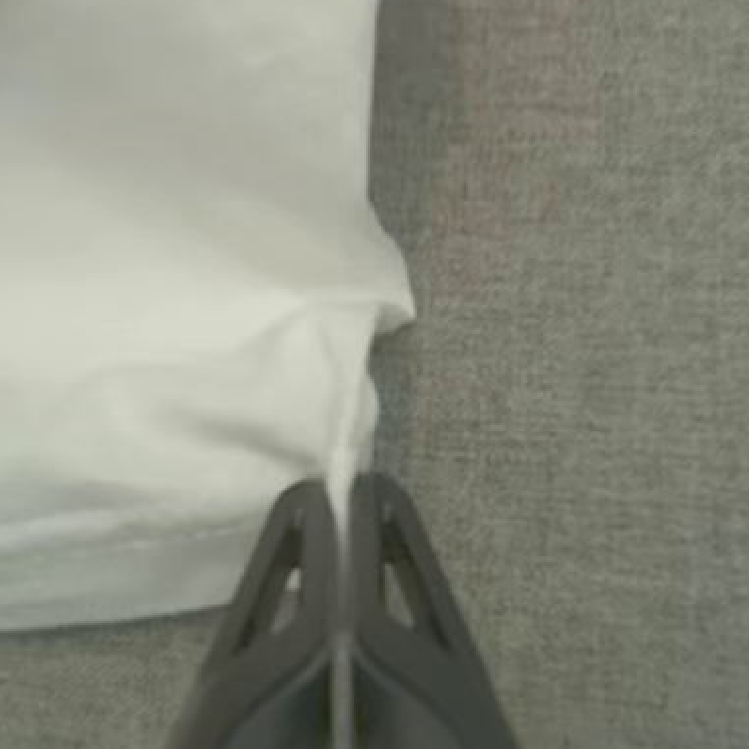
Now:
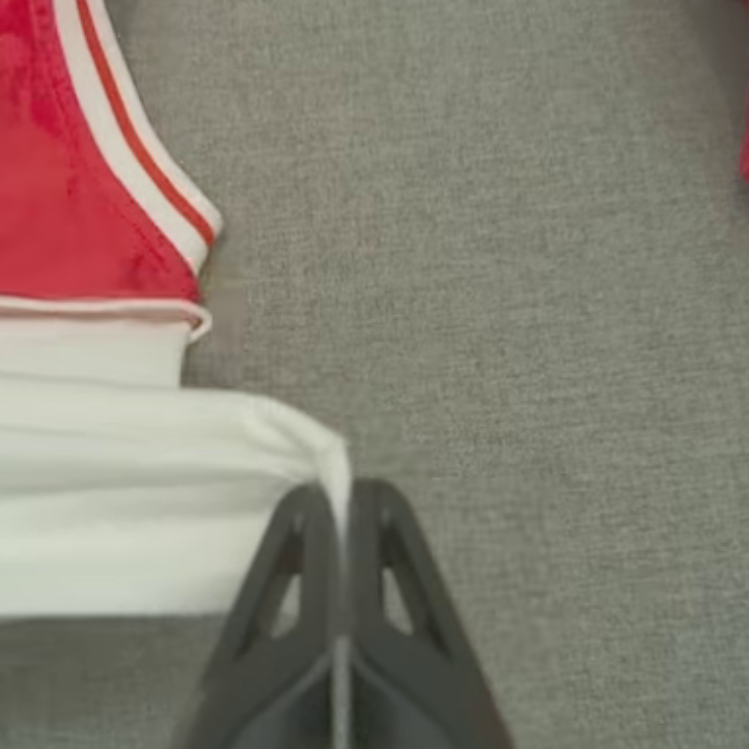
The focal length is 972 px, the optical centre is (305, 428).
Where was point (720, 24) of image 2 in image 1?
out of view
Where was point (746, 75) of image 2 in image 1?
out of view
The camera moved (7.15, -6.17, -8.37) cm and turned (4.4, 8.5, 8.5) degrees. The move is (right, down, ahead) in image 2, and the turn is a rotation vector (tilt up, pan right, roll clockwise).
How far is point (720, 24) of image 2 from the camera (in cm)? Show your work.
Same point in image 1: out of view, so can't triangulate
Estimated depth ≈ 26.5 cm
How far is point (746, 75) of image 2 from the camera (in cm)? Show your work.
Same point in image 1: out of view, so can't triangulate
Estimated depth ≈ 25.7 cm
